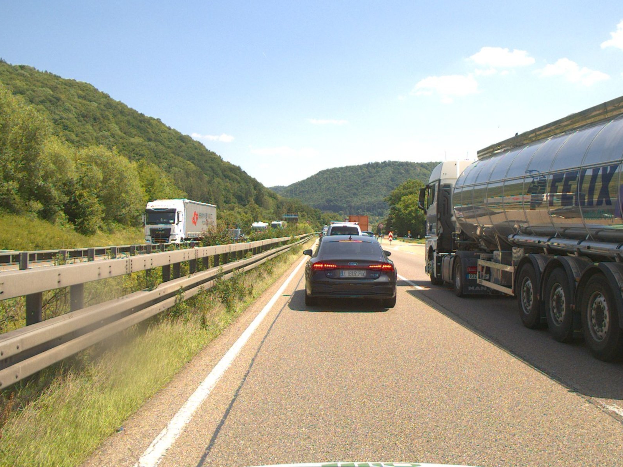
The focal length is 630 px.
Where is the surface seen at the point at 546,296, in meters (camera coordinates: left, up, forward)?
(-3.59, -0.91, 9.47)

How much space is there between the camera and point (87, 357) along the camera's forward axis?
20.0ft

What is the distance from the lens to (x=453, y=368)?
280 inches

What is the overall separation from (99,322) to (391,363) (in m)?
3.28

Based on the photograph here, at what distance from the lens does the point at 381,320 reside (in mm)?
10975

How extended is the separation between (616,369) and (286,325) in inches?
199

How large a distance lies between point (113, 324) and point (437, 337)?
480 cm

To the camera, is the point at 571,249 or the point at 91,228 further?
the point at 91,228

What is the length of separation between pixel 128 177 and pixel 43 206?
63.8ft

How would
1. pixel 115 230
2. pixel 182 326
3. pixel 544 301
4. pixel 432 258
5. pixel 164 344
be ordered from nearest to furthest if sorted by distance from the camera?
pixel 164 344, pixel 182 326, pixel 544 301, pixel 432 258, pixel 115 230

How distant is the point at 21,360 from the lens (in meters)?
4.66

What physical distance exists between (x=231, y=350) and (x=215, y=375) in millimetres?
1354

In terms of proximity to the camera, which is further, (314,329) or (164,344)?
(314,329)

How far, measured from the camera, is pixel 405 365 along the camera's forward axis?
23.9 feet

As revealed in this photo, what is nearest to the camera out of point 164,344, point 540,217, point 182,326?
point 164,344

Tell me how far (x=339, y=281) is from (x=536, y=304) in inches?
142

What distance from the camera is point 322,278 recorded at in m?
11.8

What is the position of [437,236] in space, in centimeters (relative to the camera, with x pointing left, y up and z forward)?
(-374, -9, 1860)

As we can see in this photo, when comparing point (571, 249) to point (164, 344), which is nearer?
point (164, 344)

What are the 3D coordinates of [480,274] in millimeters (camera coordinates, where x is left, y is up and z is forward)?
(-3854, -904, 14205)

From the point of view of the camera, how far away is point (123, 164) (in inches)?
2927

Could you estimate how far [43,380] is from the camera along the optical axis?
5.64m

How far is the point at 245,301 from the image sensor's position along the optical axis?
500 inches
